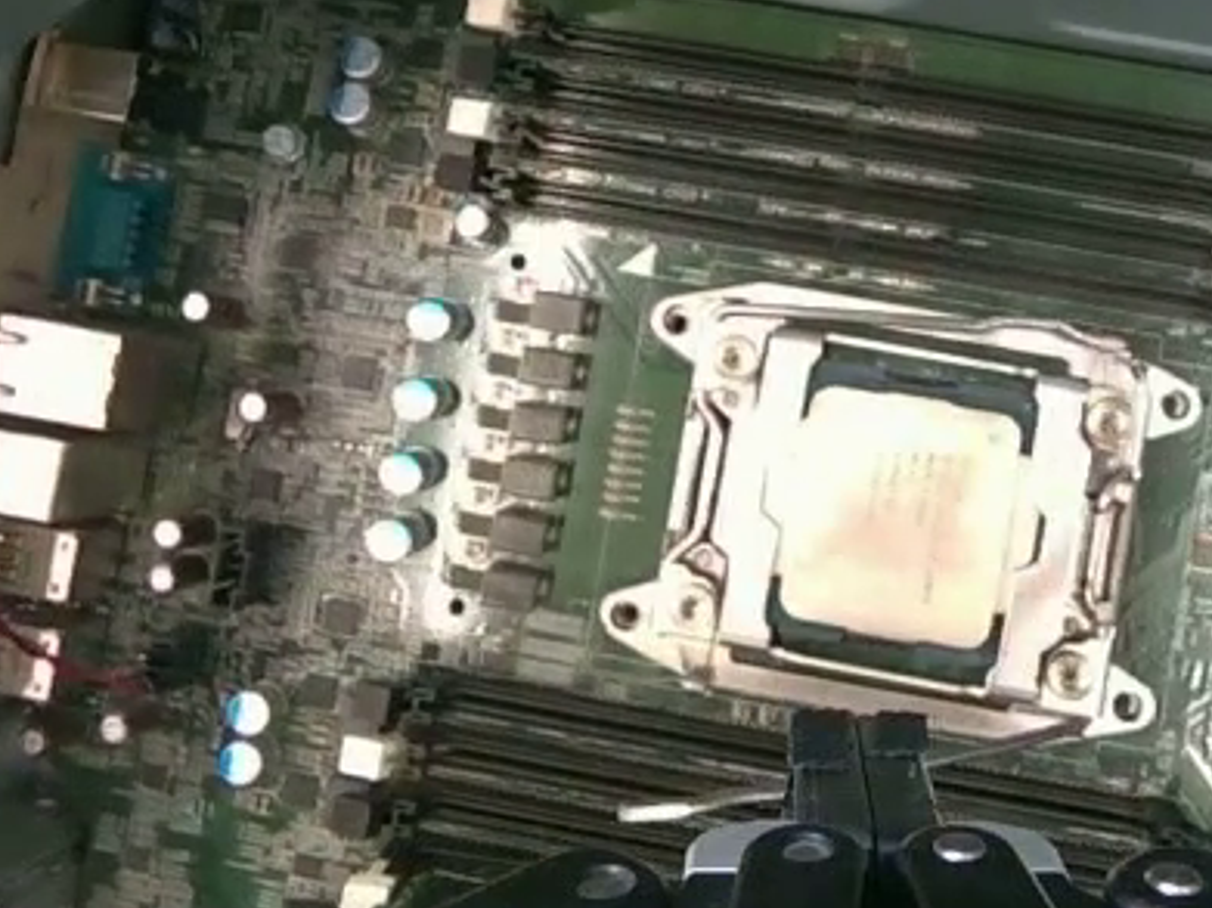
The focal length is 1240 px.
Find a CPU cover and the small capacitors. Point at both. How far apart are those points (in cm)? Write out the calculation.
CPU cover: pixel (1083, 540), depth ≈ 22.3 cm
Small capacitors: pixel (416, 398), depth ≈ 22.7 cm
Gap in the image plane ≈ 12.4 cm
Depth gap = 22.7 - 22.3 = 0.4 cm
Straight-line distance = sqrt(gap in the image plane^2 + depth gap^2) = sqrt(12.4^2 + 0.4^2) = 12.4 cm
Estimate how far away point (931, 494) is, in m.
0.222
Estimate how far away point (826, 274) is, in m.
0.232
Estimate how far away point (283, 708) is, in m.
0.232
